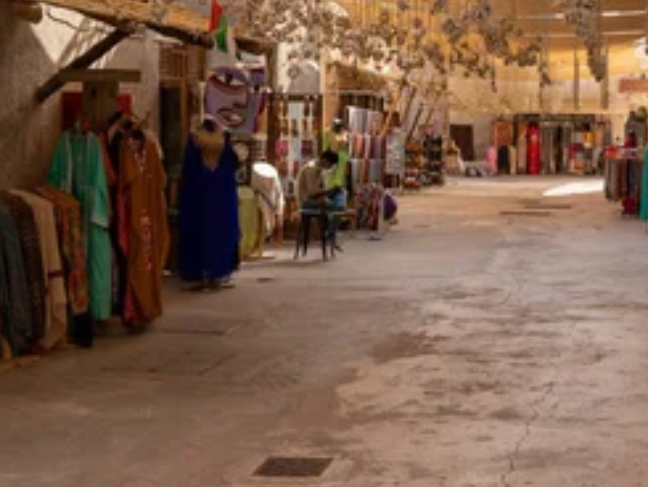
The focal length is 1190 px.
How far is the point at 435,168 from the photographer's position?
91.2 feet

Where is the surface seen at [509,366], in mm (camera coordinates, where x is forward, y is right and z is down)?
(6319, 989, 658)

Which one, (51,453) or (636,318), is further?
(636,318)

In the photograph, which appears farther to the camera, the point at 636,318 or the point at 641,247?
the point at 641,247

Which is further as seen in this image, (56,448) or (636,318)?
(636,318)

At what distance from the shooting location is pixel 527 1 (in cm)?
2501

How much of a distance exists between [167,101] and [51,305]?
393cm

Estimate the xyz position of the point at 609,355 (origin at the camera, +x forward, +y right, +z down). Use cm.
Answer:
(655, 160, 63)

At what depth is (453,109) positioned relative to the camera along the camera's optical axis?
35.9 meters

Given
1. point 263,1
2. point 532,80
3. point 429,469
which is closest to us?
point 429,469

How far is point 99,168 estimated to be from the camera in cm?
718

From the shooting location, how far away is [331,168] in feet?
42.3

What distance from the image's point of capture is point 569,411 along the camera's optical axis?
17.3 feet

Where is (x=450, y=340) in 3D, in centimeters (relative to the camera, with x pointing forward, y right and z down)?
(715, 76, 58)

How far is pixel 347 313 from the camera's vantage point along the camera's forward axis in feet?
27.1

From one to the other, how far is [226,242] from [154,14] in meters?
3.21

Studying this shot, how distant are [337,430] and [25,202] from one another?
2.54 m

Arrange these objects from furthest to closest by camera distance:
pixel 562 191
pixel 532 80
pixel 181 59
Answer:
pixel 532 80
pixel 562 191
pixel 181 59

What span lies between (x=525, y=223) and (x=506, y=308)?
8.11 meters

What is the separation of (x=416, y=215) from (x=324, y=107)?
84.7 inches

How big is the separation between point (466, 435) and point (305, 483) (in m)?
0.88

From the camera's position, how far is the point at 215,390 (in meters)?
5.90

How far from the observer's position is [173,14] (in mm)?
8648
